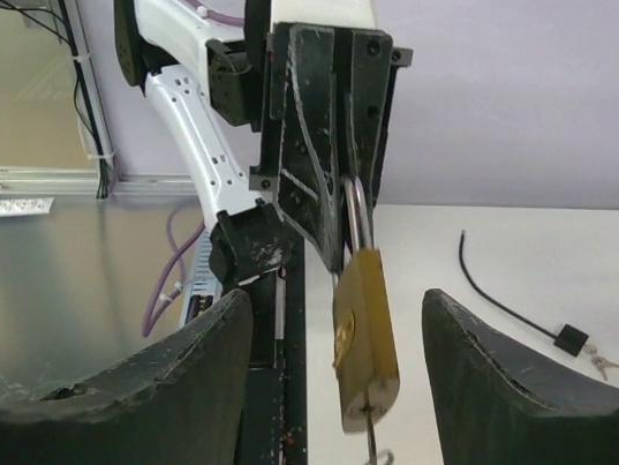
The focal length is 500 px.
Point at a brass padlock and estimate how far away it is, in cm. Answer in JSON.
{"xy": [364, 357], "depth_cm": 16.8}
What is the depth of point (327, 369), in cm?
57.9
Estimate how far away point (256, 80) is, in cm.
36.6
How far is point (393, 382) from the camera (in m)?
0.163
